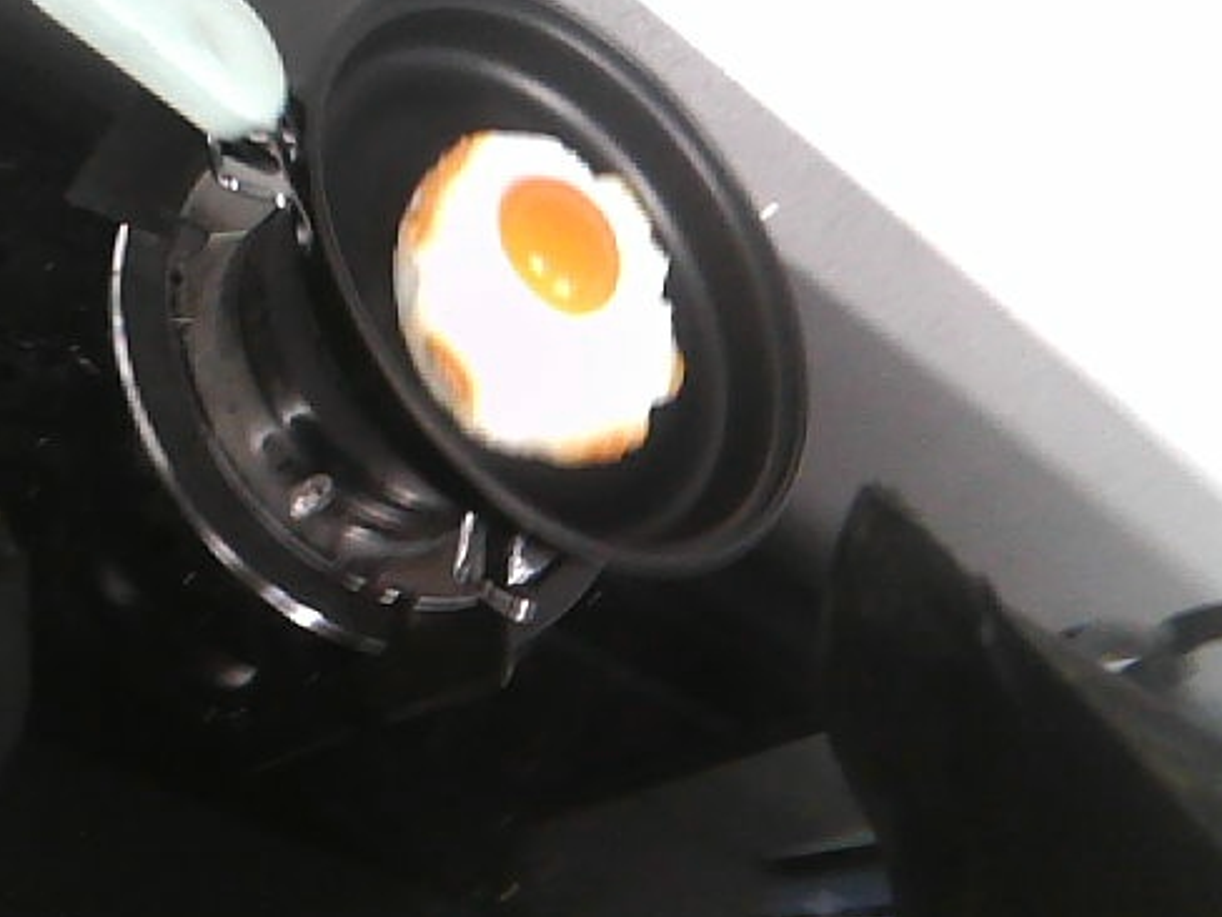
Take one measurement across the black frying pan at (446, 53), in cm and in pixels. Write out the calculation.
Real span ≈ 16.5 cm
Opposite edges: (333, 45), (775, 506)
Span in the image = √((775 − 333)² + (506 − 45)²) = 639 px
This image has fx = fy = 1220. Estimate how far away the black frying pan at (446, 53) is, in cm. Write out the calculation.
Depth = focal length × real span ÷ span in the image = 1220 × 16.5 ÷ 639 = 31.5 cm
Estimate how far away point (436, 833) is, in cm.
31.8
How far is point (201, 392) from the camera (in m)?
0.312
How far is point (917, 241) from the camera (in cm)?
66.9
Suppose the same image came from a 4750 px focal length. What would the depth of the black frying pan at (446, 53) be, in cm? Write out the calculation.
Depth = focal length × real span ÷ span in the image = 4750 × 16.5 ÷ 639 = 122.7 cm
